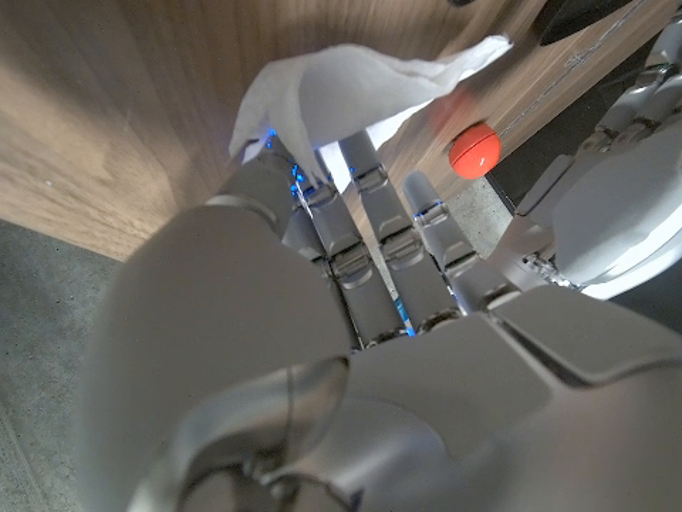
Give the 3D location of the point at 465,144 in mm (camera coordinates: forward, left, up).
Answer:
(347, -137, 112)

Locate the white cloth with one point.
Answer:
(354, 86)

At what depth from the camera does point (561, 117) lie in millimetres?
674

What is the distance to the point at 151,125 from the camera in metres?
0.106

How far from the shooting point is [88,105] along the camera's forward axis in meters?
0.088

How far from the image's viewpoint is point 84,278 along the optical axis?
3.089ft

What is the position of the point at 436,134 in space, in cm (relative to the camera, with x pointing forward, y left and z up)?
(29.5, -9.0, 10.4)

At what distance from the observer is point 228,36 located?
93 mm

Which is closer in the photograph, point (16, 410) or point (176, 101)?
point (176, 101)

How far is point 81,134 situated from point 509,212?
102.4cm

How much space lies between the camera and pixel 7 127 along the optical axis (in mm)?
82

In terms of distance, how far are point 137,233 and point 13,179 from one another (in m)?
0.063

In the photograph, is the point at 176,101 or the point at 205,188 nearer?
the point at 176,101

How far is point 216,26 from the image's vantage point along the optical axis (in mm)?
88

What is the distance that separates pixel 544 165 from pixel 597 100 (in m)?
0.176

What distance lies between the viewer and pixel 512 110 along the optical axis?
0.380 meters

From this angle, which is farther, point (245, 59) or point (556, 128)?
point (556, 128)

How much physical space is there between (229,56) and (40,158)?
2.41 inches
